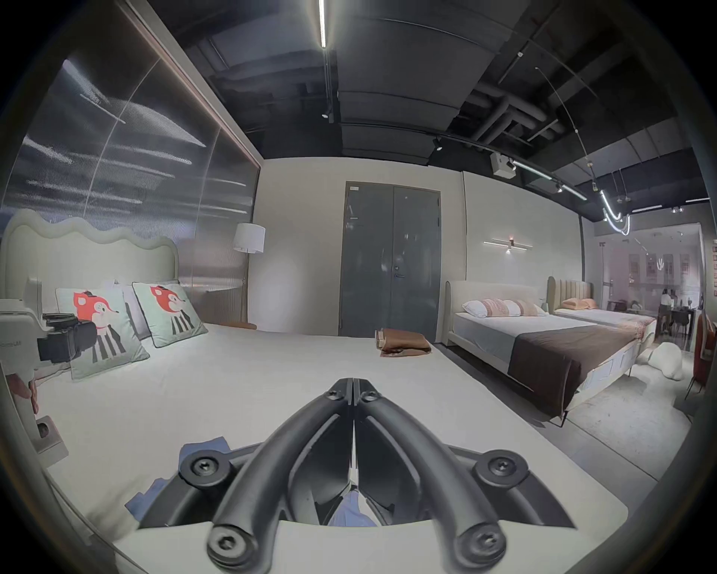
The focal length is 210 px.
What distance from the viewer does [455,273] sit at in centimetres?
301.6

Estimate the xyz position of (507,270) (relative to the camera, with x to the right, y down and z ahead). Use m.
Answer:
(2.524, -0.295, 3.025)

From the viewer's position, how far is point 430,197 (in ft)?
9.70

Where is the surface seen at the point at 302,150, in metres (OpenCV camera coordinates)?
(-0.888, -2.186, 2.849)

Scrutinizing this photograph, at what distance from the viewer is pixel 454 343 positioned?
2.66 meters

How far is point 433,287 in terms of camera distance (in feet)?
9.90

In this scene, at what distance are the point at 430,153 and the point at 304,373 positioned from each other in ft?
10.47

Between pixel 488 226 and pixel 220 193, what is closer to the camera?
pixel 220 193

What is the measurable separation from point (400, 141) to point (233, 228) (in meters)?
2.50

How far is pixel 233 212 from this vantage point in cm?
231.5

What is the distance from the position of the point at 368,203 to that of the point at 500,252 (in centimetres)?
233.4

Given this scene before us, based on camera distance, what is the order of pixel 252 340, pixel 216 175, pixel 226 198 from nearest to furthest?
pixel 252 340 → pixel 216 175 → pixel 226 198

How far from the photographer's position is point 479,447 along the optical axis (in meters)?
0.36

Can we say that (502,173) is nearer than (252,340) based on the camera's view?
No

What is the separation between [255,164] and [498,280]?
4.30 metres

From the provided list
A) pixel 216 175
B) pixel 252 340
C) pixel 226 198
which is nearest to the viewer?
pixel 252 340

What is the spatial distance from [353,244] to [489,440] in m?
2.79

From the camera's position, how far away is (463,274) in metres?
3.02

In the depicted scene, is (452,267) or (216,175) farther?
(452,267)

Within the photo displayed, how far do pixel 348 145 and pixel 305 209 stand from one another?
1132mm

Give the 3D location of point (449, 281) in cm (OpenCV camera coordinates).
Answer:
(130.6, -9.5, 289.2)

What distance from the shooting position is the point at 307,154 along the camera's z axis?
285.4 centimetres

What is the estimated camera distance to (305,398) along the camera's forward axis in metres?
0.59
